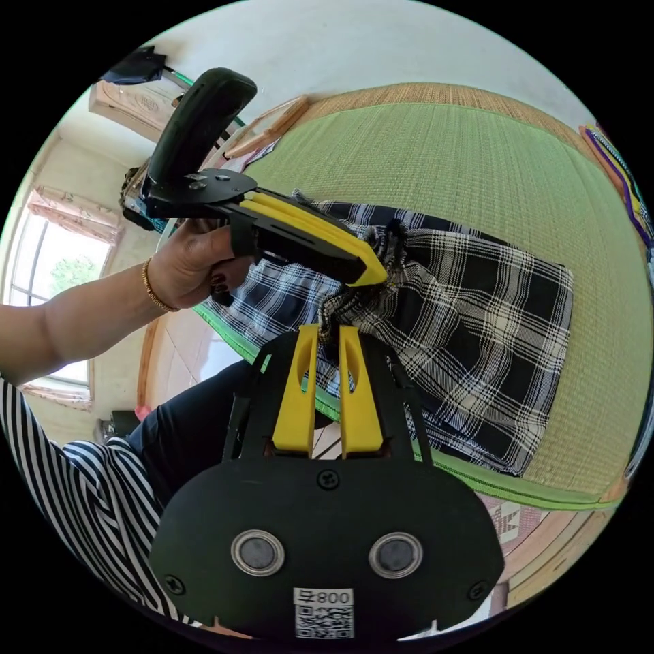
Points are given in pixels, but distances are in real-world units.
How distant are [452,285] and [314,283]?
0.149 metres

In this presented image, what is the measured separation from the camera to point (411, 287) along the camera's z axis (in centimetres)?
16.7

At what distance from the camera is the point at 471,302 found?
14.4 cm

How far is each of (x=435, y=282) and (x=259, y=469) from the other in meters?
0.188

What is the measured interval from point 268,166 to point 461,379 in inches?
25.62

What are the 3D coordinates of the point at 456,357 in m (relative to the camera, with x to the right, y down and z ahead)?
(0.108, 0.023, 0.144)

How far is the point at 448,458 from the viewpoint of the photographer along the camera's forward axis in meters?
0.127

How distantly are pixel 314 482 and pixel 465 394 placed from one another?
14.9 centimetres

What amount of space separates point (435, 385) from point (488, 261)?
0.417 feet

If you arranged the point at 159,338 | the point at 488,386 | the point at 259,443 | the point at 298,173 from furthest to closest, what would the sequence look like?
1. the point at 159,338
2. the point at 298,173
3. the point at 488,386
4. the point at 259,443

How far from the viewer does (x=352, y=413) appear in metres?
0.070

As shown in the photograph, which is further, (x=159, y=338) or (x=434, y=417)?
(x=159, y=338)

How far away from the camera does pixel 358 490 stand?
42 millimetres

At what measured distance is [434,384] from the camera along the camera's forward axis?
0.147 m

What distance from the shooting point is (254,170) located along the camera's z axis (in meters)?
0.446

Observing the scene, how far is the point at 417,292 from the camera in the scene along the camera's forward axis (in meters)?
0.164

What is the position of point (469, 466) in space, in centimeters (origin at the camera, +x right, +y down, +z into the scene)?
(12.5, 12.2, 11.8)

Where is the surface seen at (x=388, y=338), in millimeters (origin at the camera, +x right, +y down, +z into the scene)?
(53, 7, 170)

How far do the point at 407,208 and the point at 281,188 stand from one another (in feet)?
0.948

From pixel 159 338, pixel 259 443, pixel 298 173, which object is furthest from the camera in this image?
pixel 159 338

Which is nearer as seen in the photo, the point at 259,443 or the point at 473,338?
the point at 259,443

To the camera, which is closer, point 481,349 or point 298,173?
point 481,349

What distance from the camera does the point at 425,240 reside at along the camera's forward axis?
0.552ft
